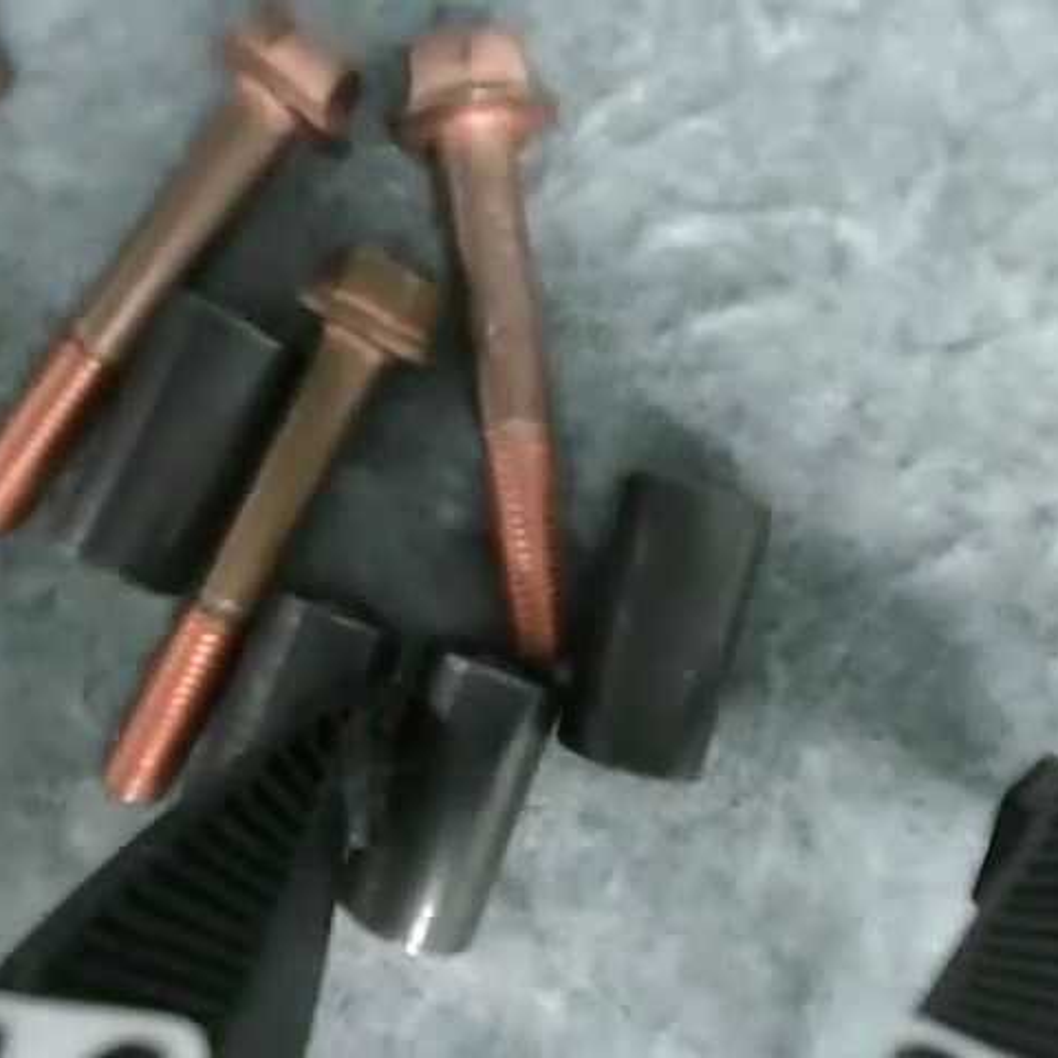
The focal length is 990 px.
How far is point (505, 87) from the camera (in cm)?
11.5
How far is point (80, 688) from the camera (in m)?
0.131
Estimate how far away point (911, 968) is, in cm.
12.4
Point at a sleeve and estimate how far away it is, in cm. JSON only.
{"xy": [450, 803], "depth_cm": 11.5}
